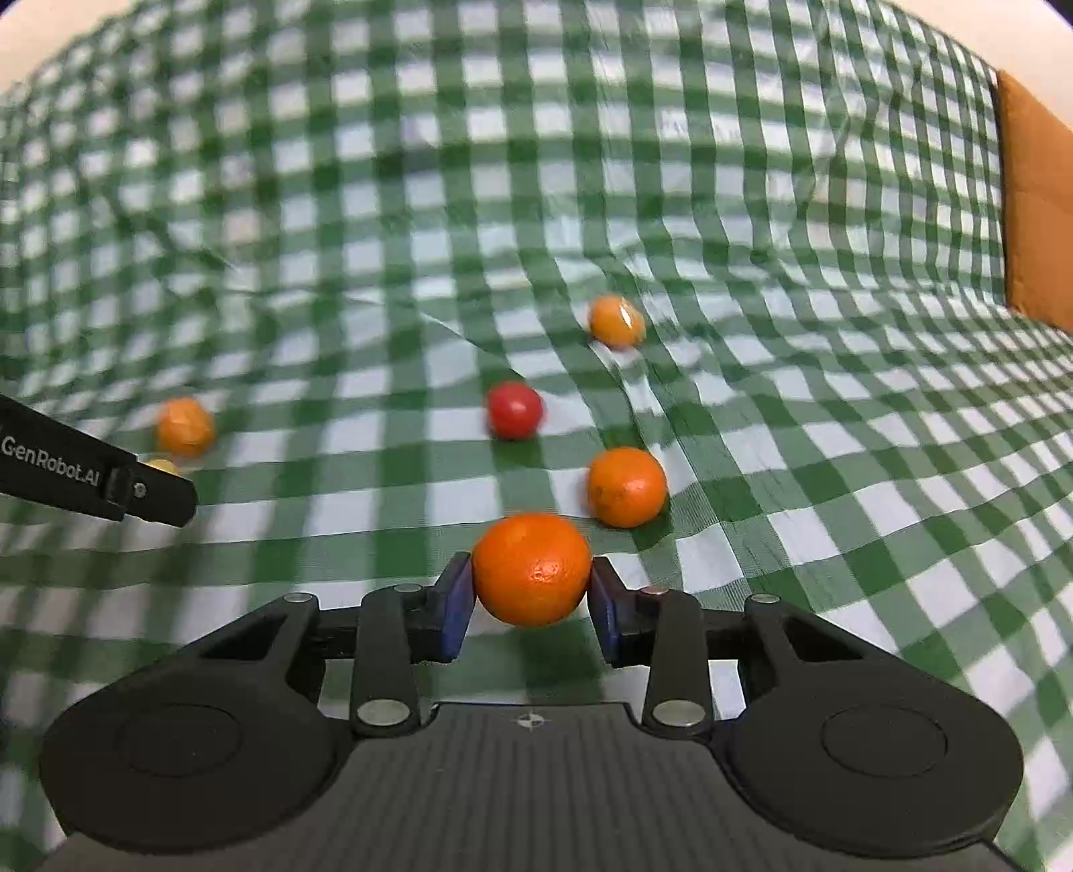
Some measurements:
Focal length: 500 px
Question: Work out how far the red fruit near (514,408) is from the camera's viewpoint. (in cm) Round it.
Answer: 26 cm

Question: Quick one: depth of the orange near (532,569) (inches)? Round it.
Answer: 5 in

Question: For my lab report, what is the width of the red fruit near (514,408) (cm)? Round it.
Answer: 3 cm

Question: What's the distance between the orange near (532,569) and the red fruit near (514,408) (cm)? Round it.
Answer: 14 cm

